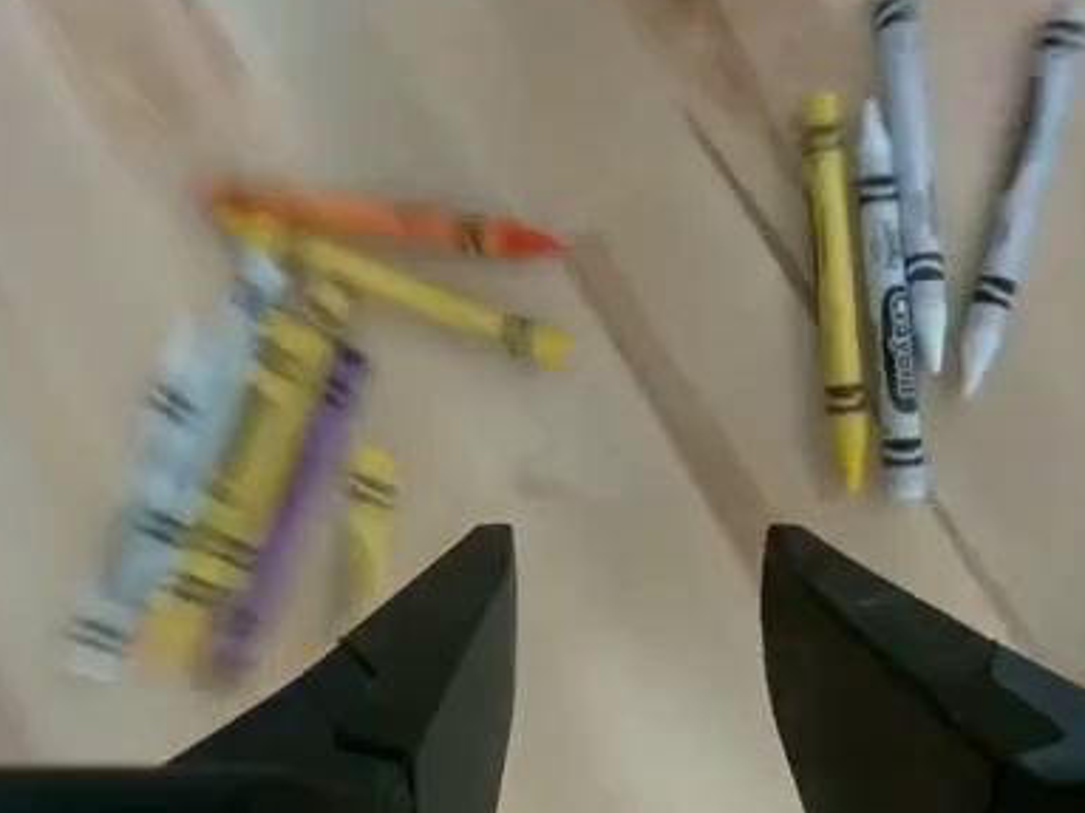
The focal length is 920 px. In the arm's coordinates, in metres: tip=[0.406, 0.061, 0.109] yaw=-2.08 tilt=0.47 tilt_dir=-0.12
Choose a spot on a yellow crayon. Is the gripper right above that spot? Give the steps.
Yellow crayon: pixel (842, 369)
Spot straight below the gripper: (705, 535)
Offset right in the picture: about 0.032 m
Offset up in the picture: about 0.037 m
Picture right, in the arm's axes = (cos(yaw), sin(yaw)) = (cos(-2.08), sin(-2.08)) = (-0.487, -0.873)
Picture up, in the arm's axes = (-sin(yaw), cos(yaw)) = (0.873, -0.487)
Move = offset right * picture right + offset up * picture up = 0.032 * (-0.487, -0.873) + 0.037 * (0.873, -0.487) = (0.017, -0.046) m
New position = tip + move = (0.406, 0.061) + (0.017, -0.046) = (0.423, 0.015) m
Distance to move = sqrt(0.017^2 + (-0.046)^2) = 0.049 m
Lined up (within 0.02 m)? 0.049 >= 0.02, so no
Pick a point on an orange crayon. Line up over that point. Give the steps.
Orange crayon: pixel (338, 213)
Spot straight below the gripper: (705, 535)
Offset right in the picture: about -0.087 m
Offset up in the picture: about 0.078 m
Picture right, in the arm's axes = (cos(yaw), sin(yaw)) = (cos(-2.08), sin(-2.08)) = (-0.487, -0.873)
Picture up, in the arm's axes = (-sin(yaw), cos(yaw)) = (0.873, -0.487)
Move = offset right * picture right + offset up * picture up = -0.087 * (-0.487, -0.873) + 0.078 * (0.873, -0.487) = (0.110, 0.038) m
New position = tip + move = (0.406, 0.061) + (0.110, 0.038) = (0.516, 0.099) m
Distance to move = sqrt(0.110^2 + 0.038^2) = 0.116 m
Already lined up (within 0.02 m)? 0.116 >= 0.02, so no
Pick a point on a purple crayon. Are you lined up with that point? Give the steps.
Purple crayon: pixel (250, 610)
Spot straight below the gripper: (705, 535)
Offset right in the picture: about -0.110 m
Offset up in the picture: about -0.019 m
Picture right, in the arm's axes = (cos(yaw), sin(yaw)) = (cos(-2.08), sin(-2.08)) = (-0.487, -0.873)
Picture up, in the arm's axes = (-sin(yaw), cos(yaw)) = (0.873, -0.487)
Move = offset right * picture right + offset up * picture up = -0.110 * (-0.487, -0.873) + (-0.019) * (0.873, -0.487) = (0.037, 0.105) m
New position = tip + move = (0.406, 0.061) + (0.037, 0.105) = (0.443, 0.166) m
Distance to move = sqrt(0.037^2 + 0.105^2) = 0.111 m
Lined up (within 0.02 m)? 0.111 >= 0.02, so no
